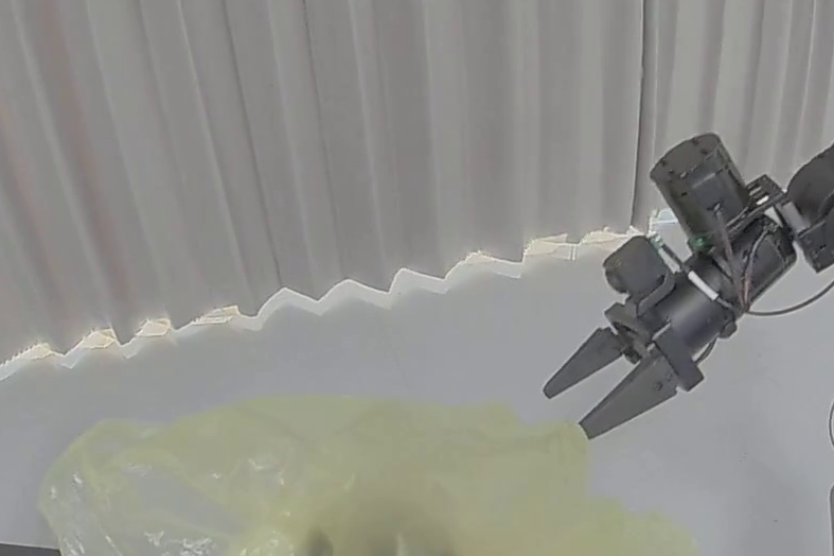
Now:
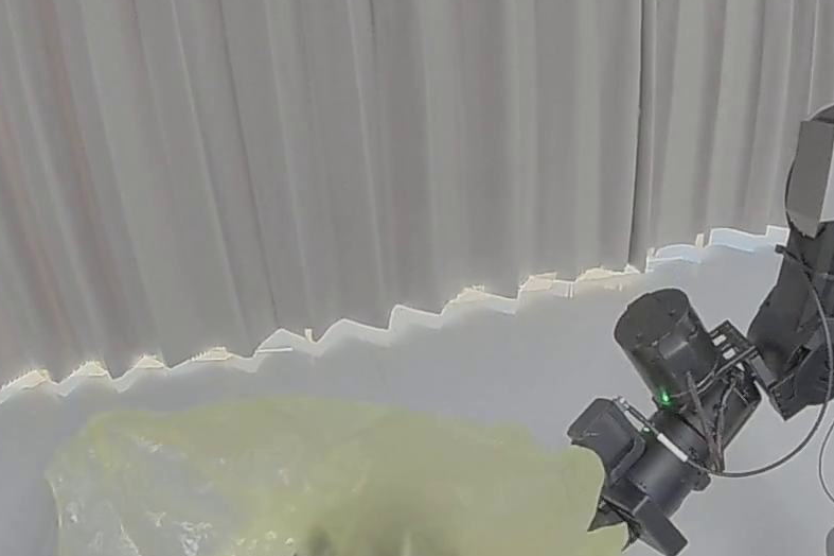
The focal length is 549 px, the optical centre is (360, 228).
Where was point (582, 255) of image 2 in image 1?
[585, 215]
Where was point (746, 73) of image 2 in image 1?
[748, 32]
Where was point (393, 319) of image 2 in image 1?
[396, 283]
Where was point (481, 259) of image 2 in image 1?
[485, 217]
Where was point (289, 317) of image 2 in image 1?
[292, 279]
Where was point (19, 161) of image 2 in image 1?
[18, 131]
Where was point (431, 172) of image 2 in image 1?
[432, 131]
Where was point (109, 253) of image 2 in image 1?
[111, 219]
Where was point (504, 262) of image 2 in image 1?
[508, 220]
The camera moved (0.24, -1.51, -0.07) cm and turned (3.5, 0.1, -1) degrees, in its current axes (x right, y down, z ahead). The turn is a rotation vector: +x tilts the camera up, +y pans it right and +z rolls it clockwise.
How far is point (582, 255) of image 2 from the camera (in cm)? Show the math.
Match in image 1: (585, 215)
Lens distortion: too large to triangulate
Depth by eye ≈ 166.2 cm
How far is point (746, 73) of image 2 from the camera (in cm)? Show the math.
Match in image 1: (748, 32)
Lens distortion: too large to triangulate
Depth by eye ≈ 148.6 cm
